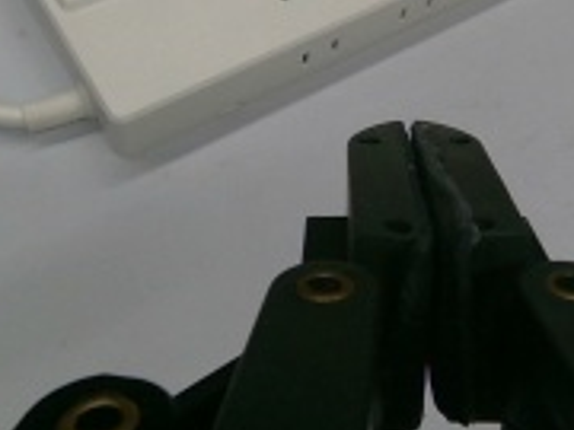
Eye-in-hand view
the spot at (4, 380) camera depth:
20.7 cm.
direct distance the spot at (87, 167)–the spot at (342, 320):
17.9 cm.
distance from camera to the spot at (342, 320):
7.0 cm.
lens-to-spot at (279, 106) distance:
24.7 cm.
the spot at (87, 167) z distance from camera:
23.3 cm.
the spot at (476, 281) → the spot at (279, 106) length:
17.4 cm.
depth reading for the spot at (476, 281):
8.1 cm.
